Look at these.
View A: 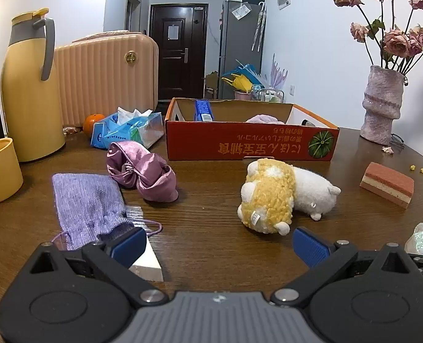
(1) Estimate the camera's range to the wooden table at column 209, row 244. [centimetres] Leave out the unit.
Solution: 22.7
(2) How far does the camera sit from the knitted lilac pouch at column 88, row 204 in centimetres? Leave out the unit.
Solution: 21.9
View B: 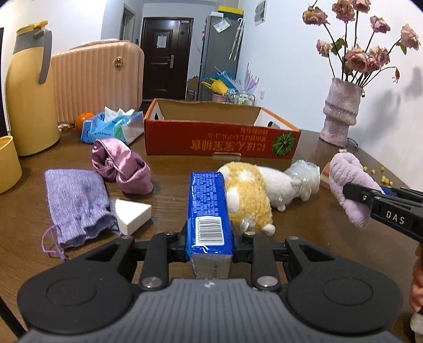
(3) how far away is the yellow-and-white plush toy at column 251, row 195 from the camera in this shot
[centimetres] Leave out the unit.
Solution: 20.7
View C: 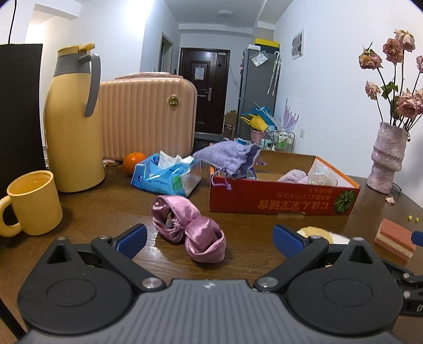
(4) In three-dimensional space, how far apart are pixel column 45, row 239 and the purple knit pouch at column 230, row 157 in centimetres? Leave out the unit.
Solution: 34.0
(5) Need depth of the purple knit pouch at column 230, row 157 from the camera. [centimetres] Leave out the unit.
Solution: 33.6
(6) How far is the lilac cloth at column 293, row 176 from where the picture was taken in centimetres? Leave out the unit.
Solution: 40.0
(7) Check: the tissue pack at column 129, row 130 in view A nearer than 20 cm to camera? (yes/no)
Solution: No
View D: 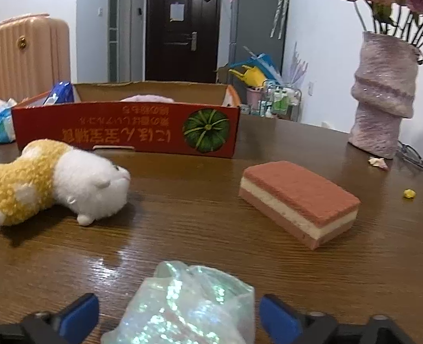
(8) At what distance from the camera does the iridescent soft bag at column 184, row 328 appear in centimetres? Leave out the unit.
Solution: 8.9
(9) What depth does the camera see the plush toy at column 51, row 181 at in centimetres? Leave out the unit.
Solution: 22.6
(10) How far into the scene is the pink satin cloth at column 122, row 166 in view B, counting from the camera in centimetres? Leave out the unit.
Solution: 23.7
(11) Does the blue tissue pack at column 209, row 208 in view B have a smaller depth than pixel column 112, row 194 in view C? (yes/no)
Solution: Yes
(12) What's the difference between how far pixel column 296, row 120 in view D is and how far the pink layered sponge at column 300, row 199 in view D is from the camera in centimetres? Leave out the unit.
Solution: 184.5
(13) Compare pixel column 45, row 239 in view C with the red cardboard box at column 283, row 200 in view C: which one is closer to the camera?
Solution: pixel column 45, row 239 in view C
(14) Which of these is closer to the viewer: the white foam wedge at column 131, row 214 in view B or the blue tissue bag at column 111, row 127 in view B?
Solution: white foam wedge
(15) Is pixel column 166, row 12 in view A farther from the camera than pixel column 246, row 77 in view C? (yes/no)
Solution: Yes
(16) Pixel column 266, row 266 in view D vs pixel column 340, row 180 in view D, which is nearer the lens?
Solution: pixel column 266, row 266 in view D
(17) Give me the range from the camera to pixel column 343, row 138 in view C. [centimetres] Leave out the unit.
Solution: 109.2
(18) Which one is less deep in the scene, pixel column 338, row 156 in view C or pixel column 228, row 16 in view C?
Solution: pixel column 338, row 156 in view C
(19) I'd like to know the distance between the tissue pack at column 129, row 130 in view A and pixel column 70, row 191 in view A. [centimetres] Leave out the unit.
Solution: 21.8
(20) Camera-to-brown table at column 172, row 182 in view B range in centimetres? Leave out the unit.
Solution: 30.2
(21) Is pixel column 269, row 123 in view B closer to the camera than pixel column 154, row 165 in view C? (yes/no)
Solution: No
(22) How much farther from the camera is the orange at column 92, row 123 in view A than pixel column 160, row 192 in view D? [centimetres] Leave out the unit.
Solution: 17.1
